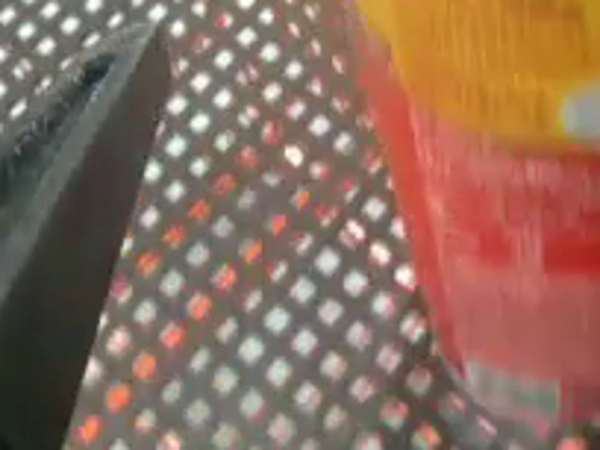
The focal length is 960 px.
**Question:** I want to know how far the surface at (x=230, y=310) is from the camera. Reply in plain English.
**Answer:** The range from the camera to the surface at (x=230, y=310) is 30.5 centimetres.

**Question:** I want to know how far the surface at (x=366, y=322) is from the camera. Reply in plain English.
**Answer:** The range from the camera to the surface at (x=366, y=322) is 30.0 centimetres.

**Question:** I want to know how far the surface at (x=389, y=366) is from the camera. Reply in plain English.
**Answer:** The range from the camera to the surface at (x=389, y=366) is 29.2 centimetres.

**Question:** I want to know how far the surface at (x=186, y=248) is from the camera. Reply in plain English.
**Answer:** The range from the camera to the surface at (x=186, y=248) is 31.0 centimetres.

**Question:** I want to know how far the surface at (x=263, y=177) is from the camera. Reply in plain English.
**Answer:** The range from the camera to the surface at (x=263, y=177) is 31.3 centimetres.

